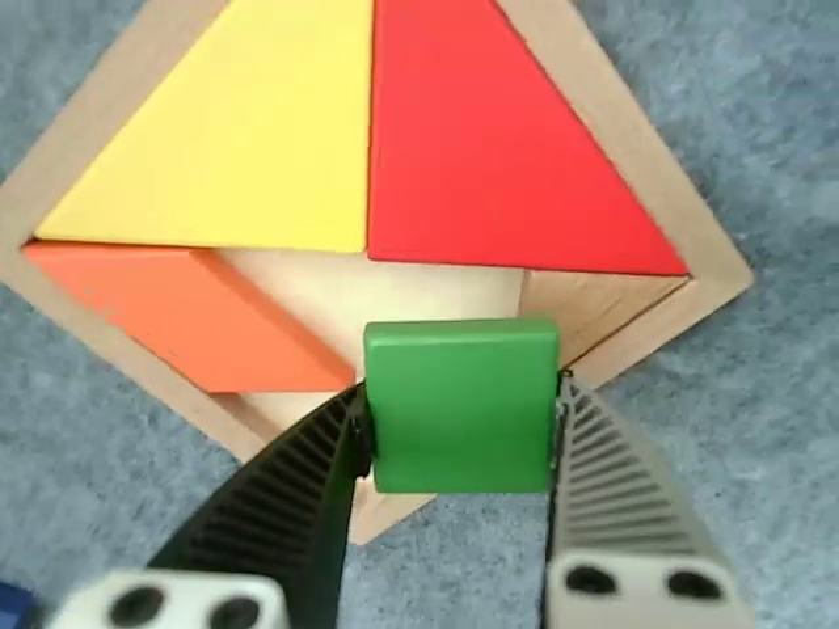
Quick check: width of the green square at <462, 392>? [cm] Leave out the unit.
3.6
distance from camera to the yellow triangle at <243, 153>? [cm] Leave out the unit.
11.4
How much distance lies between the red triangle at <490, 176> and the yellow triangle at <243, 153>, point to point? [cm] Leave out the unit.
4.8
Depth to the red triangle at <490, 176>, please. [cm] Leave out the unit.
11.6
